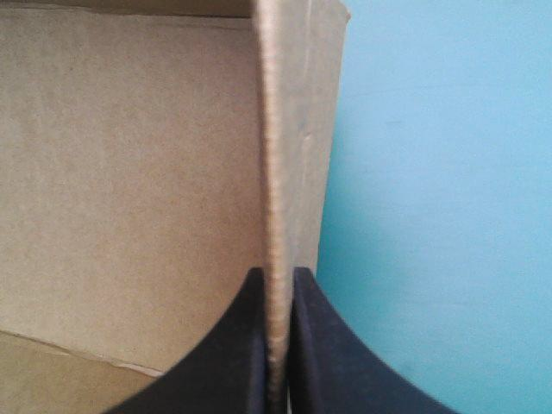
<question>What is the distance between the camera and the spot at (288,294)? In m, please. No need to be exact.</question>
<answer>That's 0.10 metres.</answer>
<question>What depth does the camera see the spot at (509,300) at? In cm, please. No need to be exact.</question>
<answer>Estimated at 24 centimetres.</answer>
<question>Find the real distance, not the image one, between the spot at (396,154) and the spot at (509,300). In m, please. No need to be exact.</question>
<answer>Roughly 0.10 metres.</answer>
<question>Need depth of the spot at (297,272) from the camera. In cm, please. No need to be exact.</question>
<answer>Its depth is about 11 centimetres.</answer>
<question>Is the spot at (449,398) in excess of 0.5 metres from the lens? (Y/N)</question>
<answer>N.</answer>
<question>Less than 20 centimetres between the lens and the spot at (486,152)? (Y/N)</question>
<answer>N.</answer>
